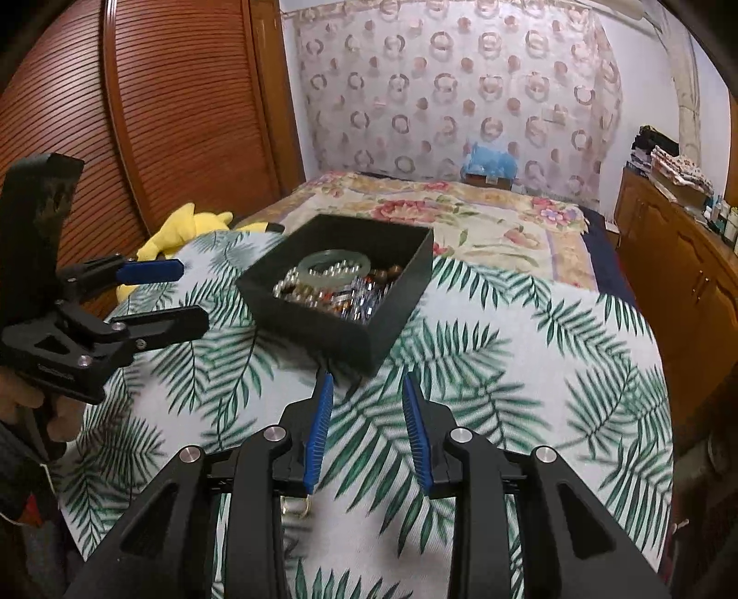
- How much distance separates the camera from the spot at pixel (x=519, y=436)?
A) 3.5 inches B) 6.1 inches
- B
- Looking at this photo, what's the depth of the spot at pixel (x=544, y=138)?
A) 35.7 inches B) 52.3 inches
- B
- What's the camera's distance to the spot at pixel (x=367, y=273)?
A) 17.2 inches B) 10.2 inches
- B
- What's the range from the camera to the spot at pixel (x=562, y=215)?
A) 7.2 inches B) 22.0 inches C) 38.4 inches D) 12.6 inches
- C
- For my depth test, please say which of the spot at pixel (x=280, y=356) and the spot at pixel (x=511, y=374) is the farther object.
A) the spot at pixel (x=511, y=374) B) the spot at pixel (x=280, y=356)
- B
